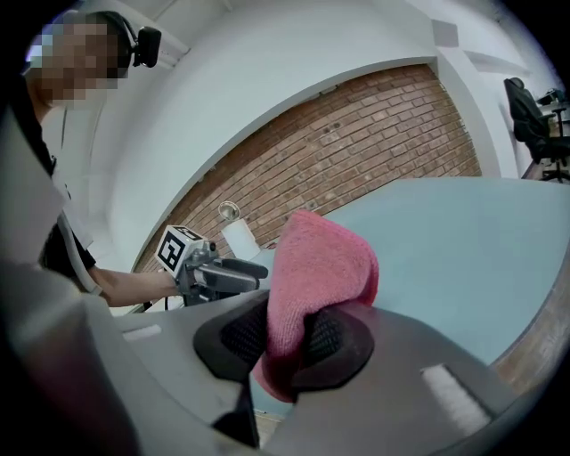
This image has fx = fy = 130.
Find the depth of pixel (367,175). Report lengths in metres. 0.676 m
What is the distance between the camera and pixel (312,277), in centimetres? 8.8 cm
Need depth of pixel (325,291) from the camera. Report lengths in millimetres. 82 mm
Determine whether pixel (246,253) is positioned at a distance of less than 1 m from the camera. Yes
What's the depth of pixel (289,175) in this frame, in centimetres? 78.1 cm
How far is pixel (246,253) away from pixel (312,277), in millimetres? 657 mm
